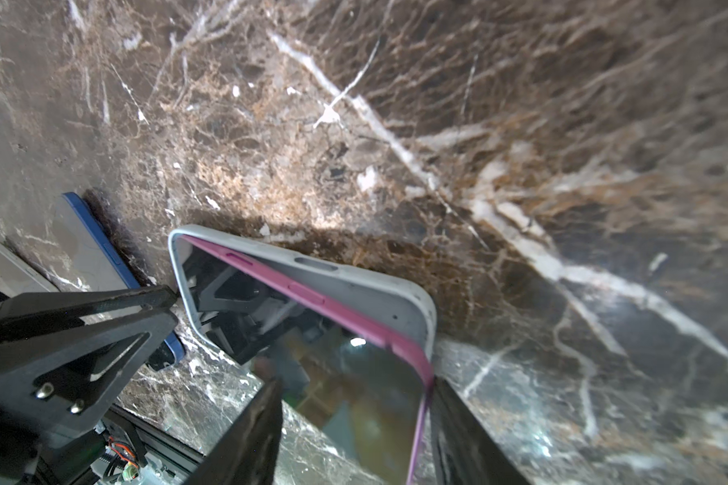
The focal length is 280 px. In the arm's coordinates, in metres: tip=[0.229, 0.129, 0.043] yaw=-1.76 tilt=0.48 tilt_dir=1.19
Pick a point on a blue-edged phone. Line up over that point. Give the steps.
Blue-edged phone: at (102, 249)
Going straight down, the gripper lands at: (387, 331)
Offset right in the image ≈ -0.218 m
Offset up in the image ≈ -0.001 m
Image right, in the arm's axes = (cos(yaw), sin(yaw)) = (cos(-1.76), sin(-1.76)) = (-0.188, -0.982)
Image up, in the arm's axes = (-sin(yaw), cos(yaw)) = (0.982, -0.188)
Move = offset right · image right + offset up · image up = -0.218 · (-0.188, -0.982) + (-0.001) · (0.982, -0.188) = (0.040, 0.214) m
Target = tip + move = (0.229, 0.129) + (0.040, 0.214) = (0.269, 0.343) m
Length of the move = √(0.040² + 0.214²) = 0.218 m
Lined up before moving (within 0.02 m)? 0.218 ≥ 0.02, so no
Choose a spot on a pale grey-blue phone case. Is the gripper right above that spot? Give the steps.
Pale grey-blue phone case: at (367, 292)
Going straight down, the gripper lands at: (387, 331)
Offset right in the image ≈ -0.007 m
Offset up in the image ≈ 0.021 m
Image right, in the arm's axes = (cos(yaw), sin(yaw)) = (cos(-1.76), sin(-1.76)) = (-0.188, -0.982)
Image up, in the arm's axes = (-sin(yaw), cos(yaw)) = (0.982, -0.188)
Move = offset right · image right + offset up · image up = -0.007 · (-0.188, -0.982) + 0.021 · (0.982, -0.188) = (0.022, 0.003) m
Target = tip + move = (0.229, 0.129) + (0.022, 0.003) = (0.251, 0.132) m
Length of the move = √(0.022² + 0.003²) = 0.022 m
Lined up (within 0.02 m)? 0.022 ≥ 0.02, so no
